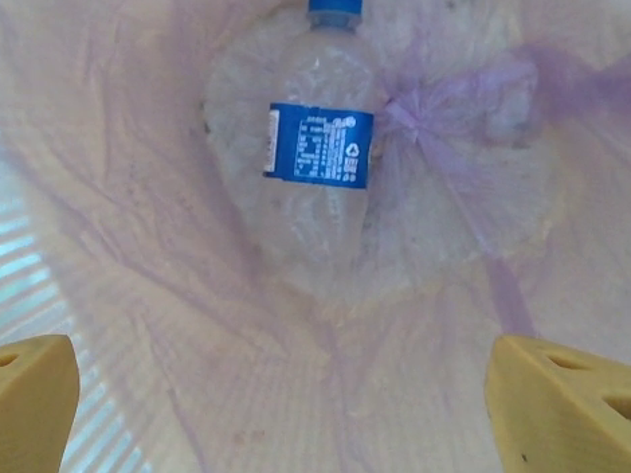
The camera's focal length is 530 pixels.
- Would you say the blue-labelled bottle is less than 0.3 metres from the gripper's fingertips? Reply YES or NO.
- YES
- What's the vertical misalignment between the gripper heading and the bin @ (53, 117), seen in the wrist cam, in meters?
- up 0.008 metres
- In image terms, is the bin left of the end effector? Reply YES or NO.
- YES
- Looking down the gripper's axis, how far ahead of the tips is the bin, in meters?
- 0.096 metres
